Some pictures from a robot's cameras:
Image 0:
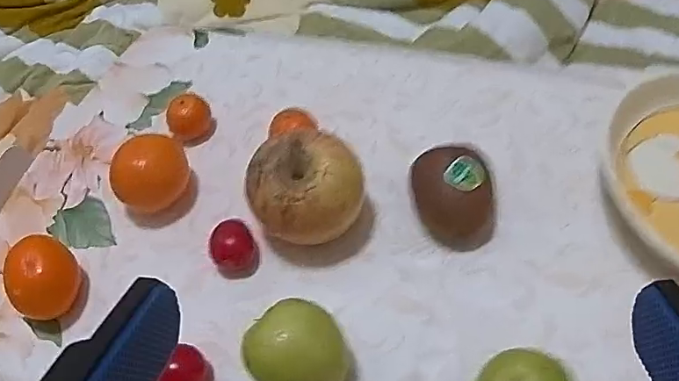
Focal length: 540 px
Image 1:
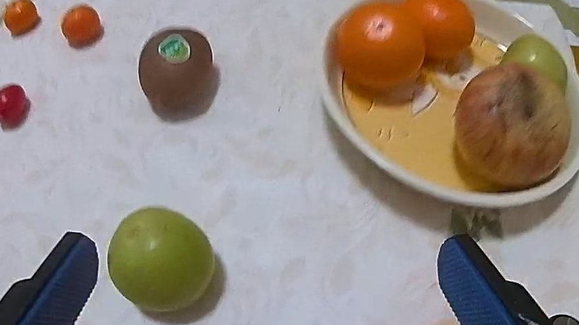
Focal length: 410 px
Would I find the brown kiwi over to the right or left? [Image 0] right
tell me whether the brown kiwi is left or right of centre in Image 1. left
